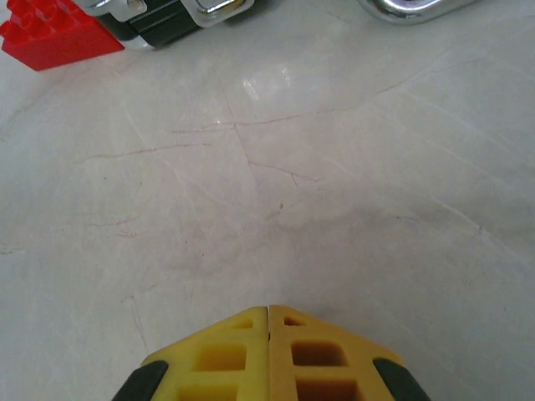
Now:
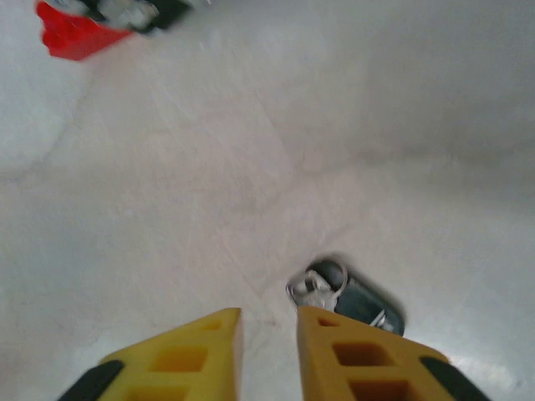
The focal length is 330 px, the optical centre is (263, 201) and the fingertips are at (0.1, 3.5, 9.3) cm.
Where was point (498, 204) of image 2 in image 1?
out of view
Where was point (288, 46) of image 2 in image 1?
[286, 81]
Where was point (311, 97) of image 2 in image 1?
[303, 137]
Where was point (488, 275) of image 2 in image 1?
out of view
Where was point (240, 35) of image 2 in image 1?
[232, 65]
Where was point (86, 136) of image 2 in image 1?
[7, 152]
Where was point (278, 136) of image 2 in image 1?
[253, 178]
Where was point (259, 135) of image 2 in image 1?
[228, 174]
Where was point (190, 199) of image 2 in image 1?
[112, 245]
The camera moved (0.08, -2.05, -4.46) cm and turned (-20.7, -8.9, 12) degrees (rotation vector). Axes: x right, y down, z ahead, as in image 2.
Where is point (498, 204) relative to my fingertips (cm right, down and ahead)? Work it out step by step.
Match in image 1: out of view, so can't triangulate
Estimated depth ≈ 11.5 cm
Right of the camera = (x - centre x) × depth / focal length = (498 - 263) × 11.5 / 330 = 8.2 cm
Down from the camera = (y - centre y) × depth / focal length = (204 - 201) × 11.5 / 330 = 0.1 cm
From the fingertips = (right, down, depth) - fingertips = (8.2, 0.1, 11.5) - (0.1, 3.5, 9.3) = (8.1, -3.4, 2.2) cm
Between the fingers? no
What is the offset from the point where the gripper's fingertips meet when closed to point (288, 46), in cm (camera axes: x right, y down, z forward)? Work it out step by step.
Match in image 1: (286, 81)
Lens distortion: small
With the camera's turn undone = (286, 81) rotated by (20.7, 8.9, -12) degrees = (303, -96)
Disparity in y = -96 - 46 = -142 px
Pixels from centre = -96 - 201 = -297 px
Depth = (focal length × move down - pixels from centre × move ahead) / disparity = (330 × (-2.05) - (-297) × (-4.46)) / (-142) = (-676.5 - 1324.62) / (-142) = -2001.12 / (-142) = 14.1 cm
Right of the camera = (x - centre x) × depth / focal length = (288 - 263) × 14.1 / 330 = 1.1 cm
Down from the camera = (y - centre y) × depth / focal length = (46 - 201) × 14.1 / 330 = -6.6 cm
From the fingertips = (right, down, depth) - fingertips = (1.1, -6.6, 14.1) - (0.1, 3.5, 9.3) = (1.0, -10.1, 4.8) cm
Between the fingers? no
